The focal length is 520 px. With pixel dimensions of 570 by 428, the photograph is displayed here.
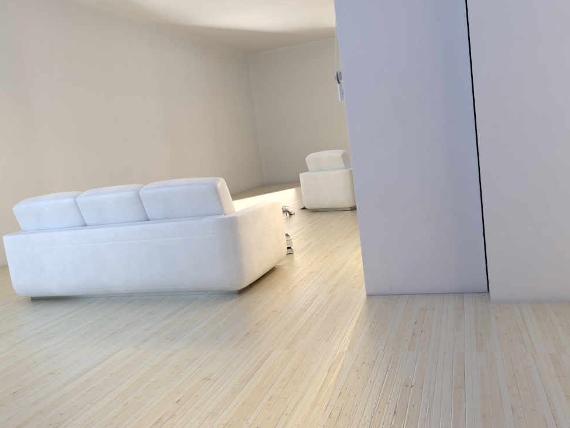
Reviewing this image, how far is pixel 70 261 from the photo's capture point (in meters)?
3.96

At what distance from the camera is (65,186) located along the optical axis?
7255 millimetres

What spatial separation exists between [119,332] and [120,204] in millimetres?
1070

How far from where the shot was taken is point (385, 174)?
10.2ft

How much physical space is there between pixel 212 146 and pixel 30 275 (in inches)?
306

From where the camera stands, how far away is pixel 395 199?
10.2ft

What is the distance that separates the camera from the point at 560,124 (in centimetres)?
259

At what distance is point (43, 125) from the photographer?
6.96 m

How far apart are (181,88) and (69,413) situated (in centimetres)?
912

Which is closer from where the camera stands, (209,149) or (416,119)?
(416,119)

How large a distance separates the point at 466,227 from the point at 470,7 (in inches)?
46.8

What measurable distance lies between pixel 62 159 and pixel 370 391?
643 centimetres

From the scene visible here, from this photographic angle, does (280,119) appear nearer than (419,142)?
No

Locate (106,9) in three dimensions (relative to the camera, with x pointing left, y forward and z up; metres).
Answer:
(2.92, 8.43, 3.33)

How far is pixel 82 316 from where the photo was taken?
11.8 feet

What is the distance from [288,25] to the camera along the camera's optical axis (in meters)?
11.3

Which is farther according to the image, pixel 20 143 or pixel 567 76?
pixel 20 143

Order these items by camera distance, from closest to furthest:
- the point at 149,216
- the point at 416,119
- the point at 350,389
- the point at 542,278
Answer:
the point at 350,389
the point at 542,278
the point at 416,119
the point at 149,216

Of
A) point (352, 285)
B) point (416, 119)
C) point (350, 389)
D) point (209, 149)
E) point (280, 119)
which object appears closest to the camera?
point (350, 389)

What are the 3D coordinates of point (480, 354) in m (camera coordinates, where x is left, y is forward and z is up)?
(-0.84, 2.23, -0.61)

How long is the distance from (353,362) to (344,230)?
11.3ft

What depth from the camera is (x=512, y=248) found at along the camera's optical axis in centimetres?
276

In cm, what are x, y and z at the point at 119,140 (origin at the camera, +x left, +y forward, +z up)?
(273, 849, 122)
